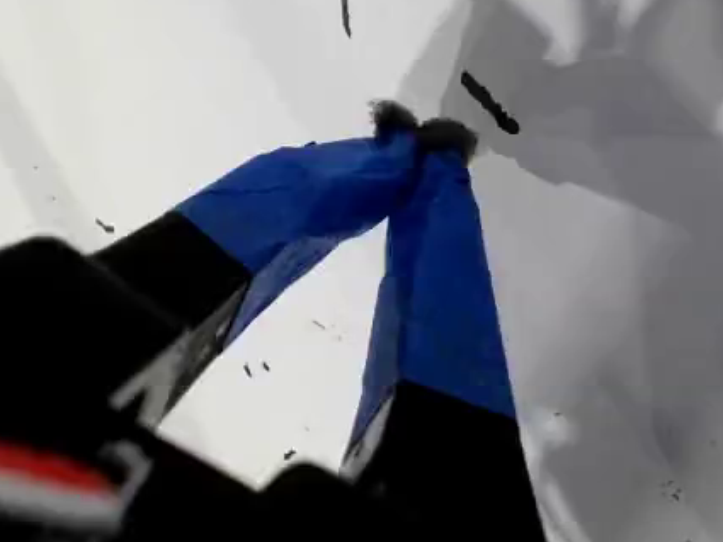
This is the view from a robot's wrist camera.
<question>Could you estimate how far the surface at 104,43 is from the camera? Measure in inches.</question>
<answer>approx. 10.3 inches</answer>
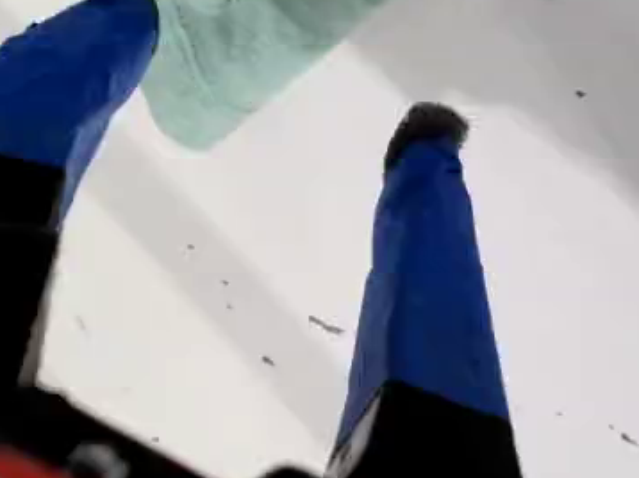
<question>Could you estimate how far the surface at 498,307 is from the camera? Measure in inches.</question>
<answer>approx. 8.6 inches</answer>
